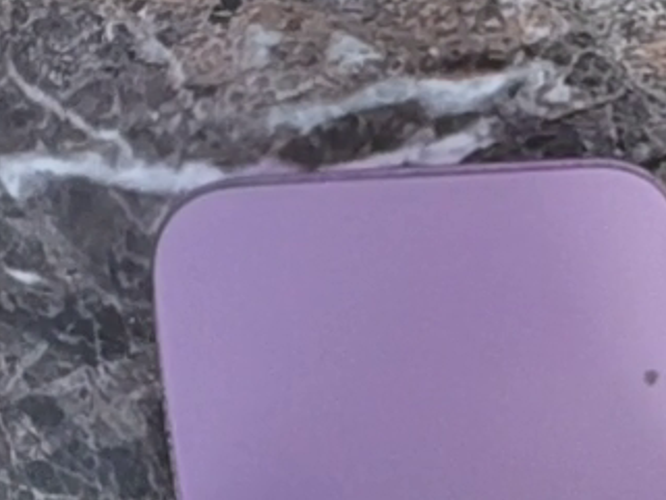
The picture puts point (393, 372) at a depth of 0.086 metres.
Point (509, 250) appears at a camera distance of 0.084 metres.
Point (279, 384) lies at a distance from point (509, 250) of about 0.033 metres.
